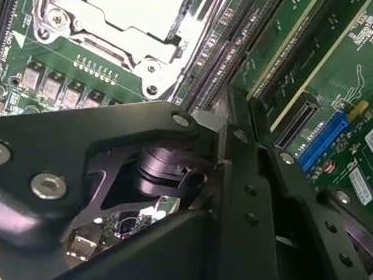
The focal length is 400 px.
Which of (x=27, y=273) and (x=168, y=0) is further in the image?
(x=168, y=0)

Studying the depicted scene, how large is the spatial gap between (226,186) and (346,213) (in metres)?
0.044

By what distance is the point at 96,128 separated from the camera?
97 millimetres

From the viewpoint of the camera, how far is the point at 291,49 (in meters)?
0.173

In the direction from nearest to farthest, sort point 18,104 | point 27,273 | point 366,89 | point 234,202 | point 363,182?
point 27,273, point 234,202, point 363,182, point 366,89, point 18,104

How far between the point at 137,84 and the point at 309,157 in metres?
0.093

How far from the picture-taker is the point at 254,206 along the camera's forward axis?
0.091m

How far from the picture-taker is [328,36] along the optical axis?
15.1 cm

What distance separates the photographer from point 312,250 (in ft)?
0.287

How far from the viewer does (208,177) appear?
110 millimetres

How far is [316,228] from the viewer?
9.3 centimetres

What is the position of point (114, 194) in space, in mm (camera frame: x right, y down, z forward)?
(-19, 15, 108)

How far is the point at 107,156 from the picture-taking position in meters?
0.096

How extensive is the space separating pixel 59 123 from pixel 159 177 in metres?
0.035

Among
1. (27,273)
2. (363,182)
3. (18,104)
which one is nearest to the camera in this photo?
(27,273)

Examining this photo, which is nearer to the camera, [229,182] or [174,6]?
[229,182]

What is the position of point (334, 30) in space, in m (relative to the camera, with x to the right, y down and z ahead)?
(0.057, -0.042, 0.147)

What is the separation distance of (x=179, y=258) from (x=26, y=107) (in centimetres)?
16.0

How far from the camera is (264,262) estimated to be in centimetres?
7.5

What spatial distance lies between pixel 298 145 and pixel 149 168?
0.367 feet

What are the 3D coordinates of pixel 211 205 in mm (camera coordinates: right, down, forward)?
(6, 16, 95)

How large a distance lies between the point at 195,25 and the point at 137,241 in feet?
0.390

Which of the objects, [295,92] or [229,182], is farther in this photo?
[295,92]
